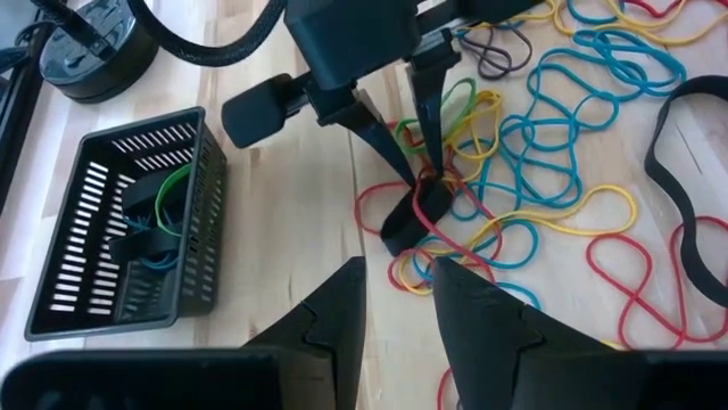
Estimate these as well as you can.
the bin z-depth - 29.9 centimeters
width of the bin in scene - 11.2 centimeters
